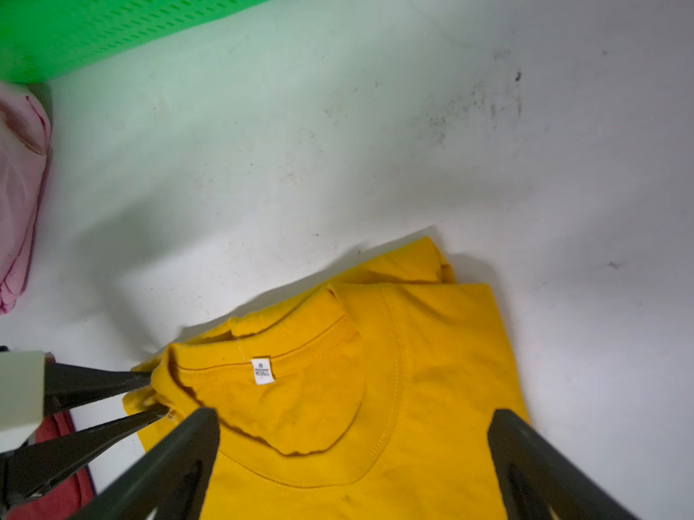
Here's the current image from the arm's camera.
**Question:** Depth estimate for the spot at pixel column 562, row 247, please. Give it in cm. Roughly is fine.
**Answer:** I'd estimate 13 cm.

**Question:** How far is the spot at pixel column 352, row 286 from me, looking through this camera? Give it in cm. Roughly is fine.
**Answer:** Its depth is about 15 cm.

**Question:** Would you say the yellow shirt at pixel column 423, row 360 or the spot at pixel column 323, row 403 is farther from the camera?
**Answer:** The spot at pixel column 323, row 403, I'd say.

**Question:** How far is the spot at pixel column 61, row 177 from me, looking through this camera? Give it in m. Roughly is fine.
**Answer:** It's 0.24 m away.

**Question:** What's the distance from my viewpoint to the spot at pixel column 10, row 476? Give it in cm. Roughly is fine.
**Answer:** Around 15 cm.

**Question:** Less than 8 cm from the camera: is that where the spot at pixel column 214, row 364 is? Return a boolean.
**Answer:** False

